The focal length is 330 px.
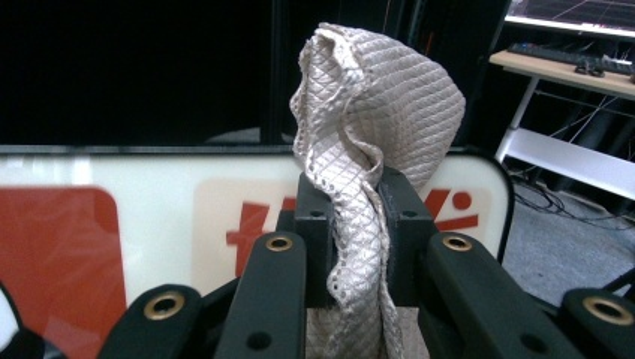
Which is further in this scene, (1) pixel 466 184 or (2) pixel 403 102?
(1) pixel 466 184

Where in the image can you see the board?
(152, 217)

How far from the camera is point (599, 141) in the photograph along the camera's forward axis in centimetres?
157.1

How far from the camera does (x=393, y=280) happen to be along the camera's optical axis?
0.262 ft

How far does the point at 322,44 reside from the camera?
8.2cm

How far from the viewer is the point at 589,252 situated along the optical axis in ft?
4.67

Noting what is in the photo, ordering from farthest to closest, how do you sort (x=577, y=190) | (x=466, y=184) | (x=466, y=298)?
(x=577, y=190), (x=466, y=184), (x=466, y=298)

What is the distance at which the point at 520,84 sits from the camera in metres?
1.46

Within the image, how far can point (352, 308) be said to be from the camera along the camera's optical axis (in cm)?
7.7

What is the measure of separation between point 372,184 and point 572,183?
7.033 feet

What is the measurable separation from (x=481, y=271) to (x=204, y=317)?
0.05 metres

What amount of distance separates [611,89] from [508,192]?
1.23 metres

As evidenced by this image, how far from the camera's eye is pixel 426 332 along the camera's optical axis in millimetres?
71

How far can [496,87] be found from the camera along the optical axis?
1467 millimetres

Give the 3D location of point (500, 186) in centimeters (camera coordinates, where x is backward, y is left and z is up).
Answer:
(-13.5, -7.7, -0.3)

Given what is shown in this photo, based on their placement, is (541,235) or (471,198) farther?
(541,235)

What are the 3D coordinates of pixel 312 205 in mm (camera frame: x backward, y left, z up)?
(-82, 1, -7)

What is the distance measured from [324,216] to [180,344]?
40mm

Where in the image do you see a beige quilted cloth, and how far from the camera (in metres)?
(375, 126), 0.091 metres
